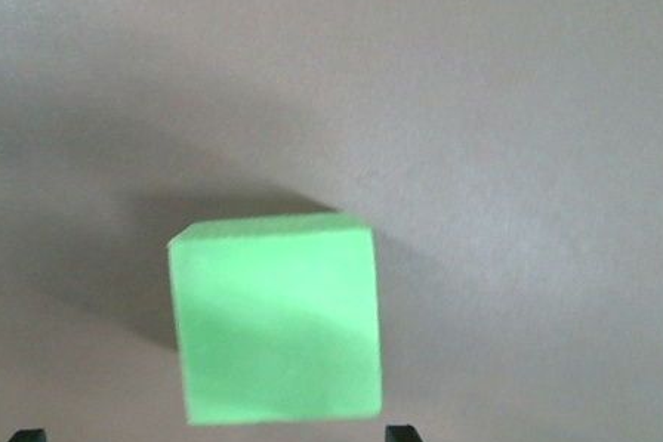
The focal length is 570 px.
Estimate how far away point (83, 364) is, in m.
0.246
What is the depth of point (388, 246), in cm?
23.6
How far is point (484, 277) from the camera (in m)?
0.237
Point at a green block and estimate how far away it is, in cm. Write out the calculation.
Position in the image: (274, 294)
Endpoints: (176, 326), (376, 313)
Apparent span = √((376 - 176)² + (326 - 313)²) = 200 px
Real span ≈ 6.1 cm
Distance from the camera = focal length · real span / apparent span = 570 · 6.1 / 200 = 17.4 cm
